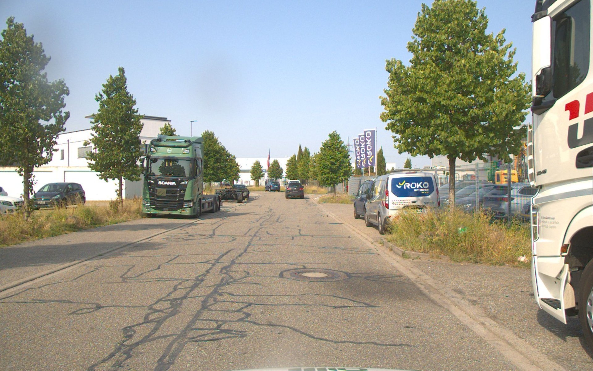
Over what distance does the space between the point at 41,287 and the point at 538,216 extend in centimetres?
711

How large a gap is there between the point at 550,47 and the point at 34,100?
45.2 ft

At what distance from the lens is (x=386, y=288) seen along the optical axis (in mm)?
7421

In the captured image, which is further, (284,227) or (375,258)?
(284,227)

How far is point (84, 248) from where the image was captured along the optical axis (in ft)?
39.9

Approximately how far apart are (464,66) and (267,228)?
30.8 ft

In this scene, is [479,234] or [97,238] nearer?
[479,234]

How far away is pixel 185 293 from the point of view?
6880 mm

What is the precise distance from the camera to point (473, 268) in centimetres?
865

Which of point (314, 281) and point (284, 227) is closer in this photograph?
point (314, 281)

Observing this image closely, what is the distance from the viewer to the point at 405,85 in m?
11.1

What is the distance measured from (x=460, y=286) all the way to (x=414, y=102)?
16.7 ft

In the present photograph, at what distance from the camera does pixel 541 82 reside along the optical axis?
4.56 meters

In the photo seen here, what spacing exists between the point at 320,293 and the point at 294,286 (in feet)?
1.99

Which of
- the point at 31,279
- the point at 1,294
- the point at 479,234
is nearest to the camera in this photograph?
the point at 1,294

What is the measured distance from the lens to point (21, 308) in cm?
641

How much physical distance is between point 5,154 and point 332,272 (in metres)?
11.4

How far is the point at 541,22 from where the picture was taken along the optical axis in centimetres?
457

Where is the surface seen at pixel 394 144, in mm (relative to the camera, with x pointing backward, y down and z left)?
(-11403, -825, -2128)

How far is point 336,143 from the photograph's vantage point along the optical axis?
4270cm

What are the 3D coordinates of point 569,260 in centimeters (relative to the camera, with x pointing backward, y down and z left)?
(-447, 67, -240)

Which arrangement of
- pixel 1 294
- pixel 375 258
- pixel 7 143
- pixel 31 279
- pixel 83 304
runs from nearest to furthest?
pixel 83 304, pixel 1 294, pixel 31 279, pixel 375 258, pixel 7 143

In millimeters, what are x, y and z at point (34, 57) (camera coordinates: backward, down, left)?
(-14300, -3398, 7647)
